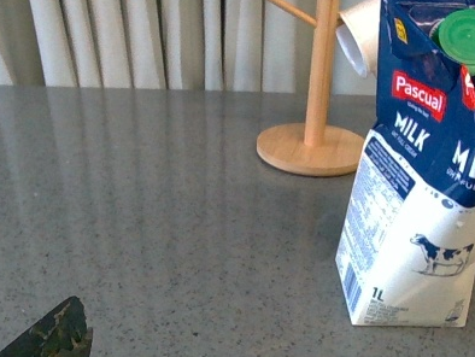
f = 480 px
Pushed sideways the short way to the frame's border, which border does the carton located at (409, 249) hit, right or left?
Right

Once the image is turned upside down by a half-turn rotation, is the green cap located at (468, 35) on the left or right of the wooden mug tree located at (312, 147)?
Left

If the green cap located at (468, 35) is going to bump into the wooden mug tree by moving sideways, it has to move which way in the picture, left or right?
Left

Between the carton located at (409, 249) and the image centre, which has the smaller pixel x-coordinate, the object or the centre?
The centre

